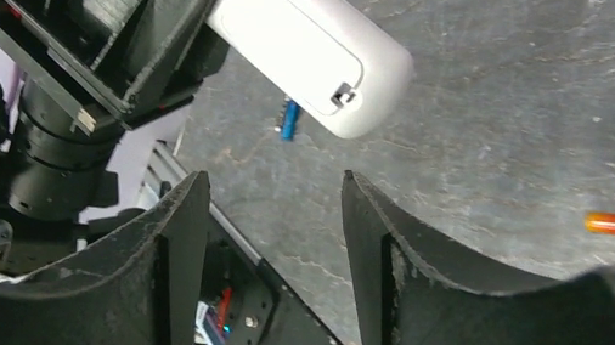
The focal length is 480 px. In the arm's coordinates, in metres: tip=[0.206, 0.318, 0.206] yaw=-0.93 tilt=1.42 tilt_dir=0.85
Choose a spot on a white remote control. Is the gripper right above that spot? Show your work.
White remote control: pixel (311, 43)
Spot straight below the gripper: (565, 245)
Offset right in the picture ~ 0.003 m
Offset up in the picture ~ 0.058 m
Picture right, in the arm's axes = (cos(yaw), sin(yaw)) = (cos(-0.93), sin(-0.93)) = (0.598, -0.802)
Picture up, in the arm's axes = (-sin(yaw), cos(yaw)) = (0.802, 0.598)
Move = offset right * picture right + offset up * picture up = 0.003 * (0.598, -0.802) + 0.058 * (0.802, 0.598) = (0.048, 0.032) m
New position = tip + move = (0.206, 0.318) + (0.048, 0.032) = (0.254, 0.350) m
Distance to move = sqrt(0.048**2 + 0.032**2) = 0.058 m
Lined up (within 0.02 m)? 0.058 >= 0.02, so no
